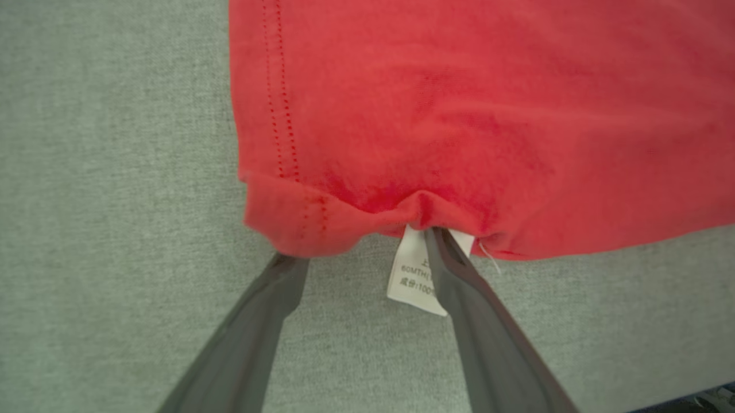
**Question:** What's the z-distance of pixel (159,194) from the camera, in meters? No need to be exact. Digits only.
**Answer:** 0.10

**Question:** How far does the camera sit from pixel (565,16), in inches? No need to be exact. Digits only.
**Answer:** 4

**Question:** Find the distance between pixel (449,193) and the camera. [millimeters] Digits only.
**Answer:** 96

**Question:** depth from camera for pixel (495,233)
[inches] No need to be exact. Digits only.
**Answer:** 4

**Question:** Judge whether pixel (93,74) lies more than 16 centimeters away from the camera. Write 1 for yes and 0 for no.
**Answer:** 0

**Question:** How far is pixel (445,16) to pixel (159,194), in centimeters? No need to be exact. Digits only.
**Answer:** 12

